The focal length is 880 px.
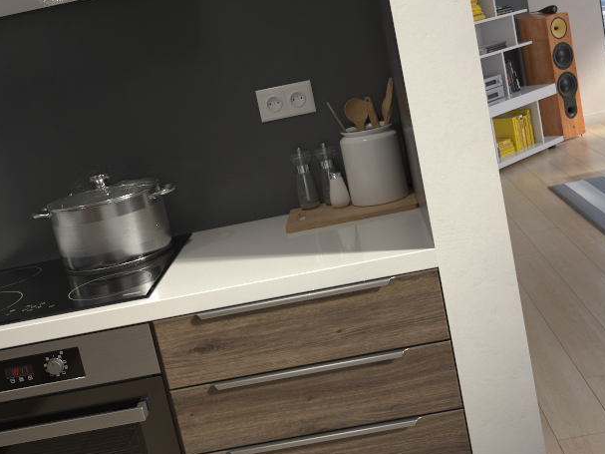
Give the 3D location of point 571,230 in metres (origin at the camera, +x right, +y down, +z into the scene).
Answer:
(1.42, 0.02, 4.66)

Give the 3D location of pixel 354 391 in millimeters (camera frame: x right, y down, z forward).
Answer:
(108, 341, 1854)

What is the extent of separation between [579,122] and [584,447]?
4967 mm

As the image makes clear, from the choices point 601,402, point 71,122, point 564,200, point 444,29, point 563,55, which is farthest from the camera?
point 563,55

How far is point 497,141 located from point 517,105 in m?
0.33

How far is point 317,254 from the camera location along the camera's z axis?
191 centimetres

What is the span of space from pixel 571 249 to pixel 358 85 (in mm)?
2414

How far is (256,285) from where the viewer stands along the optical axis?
1.81 metres

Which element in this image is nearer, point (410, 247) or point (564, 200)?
point (410, 247)

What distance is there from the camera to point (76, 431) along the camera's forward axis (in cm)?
187

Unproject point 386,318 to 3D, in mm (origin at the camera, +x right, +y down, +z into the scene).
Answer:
(171, 187, 1813)

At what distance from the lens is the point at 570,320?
349 cm

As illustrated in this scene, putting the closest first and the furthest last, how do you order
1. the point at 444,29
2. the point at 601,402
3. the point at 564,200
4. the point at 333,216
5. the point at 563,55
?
the point at 444,29
the point at 333,216
the point at 601,402
the point at 564,200
the point at 563,55

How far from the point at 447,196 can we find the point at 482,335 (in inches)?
11.9

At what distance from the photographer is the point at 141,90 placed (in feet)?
7.63

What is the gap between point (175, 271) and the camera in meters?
2.03

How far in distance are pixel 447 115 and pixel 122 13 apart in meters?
1.00

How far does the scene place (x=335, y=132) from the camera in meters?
2.33

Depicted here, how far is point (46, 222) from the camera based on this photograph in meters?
2.42

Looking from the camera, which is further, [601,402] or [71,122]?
[601,402]

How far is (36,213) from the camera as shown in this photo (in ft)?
7.33

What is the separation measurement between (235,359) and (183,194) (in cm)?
68

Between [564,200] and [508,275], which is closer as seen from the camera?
[508,275]
